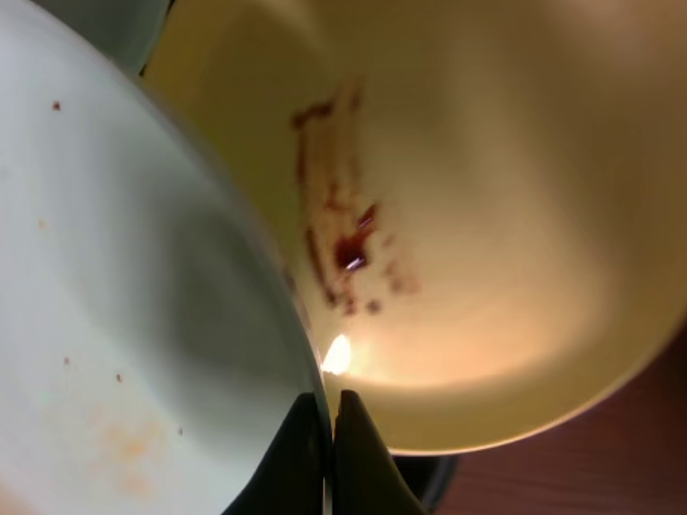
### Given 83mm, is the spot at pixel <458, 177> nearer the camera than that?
No.

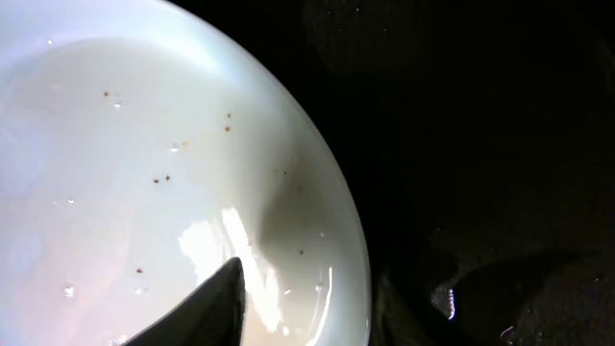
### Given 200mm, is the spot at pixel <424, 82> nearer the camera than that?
Yes.

